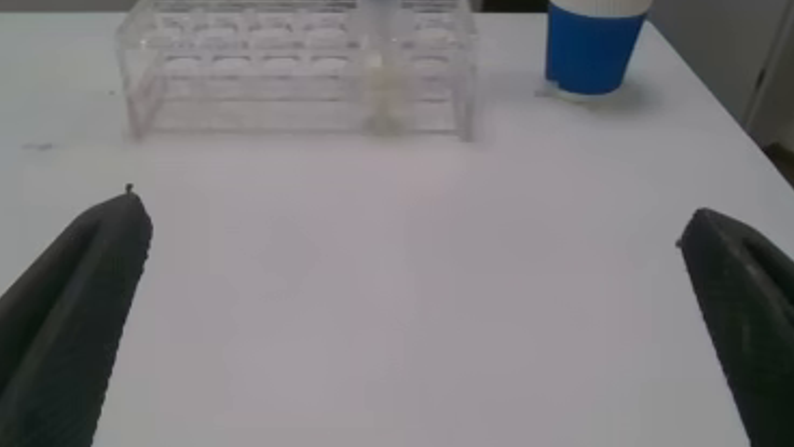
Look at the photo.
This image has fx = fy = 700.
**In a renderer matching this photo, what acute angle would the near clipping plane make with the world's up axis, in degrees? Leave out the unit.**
37

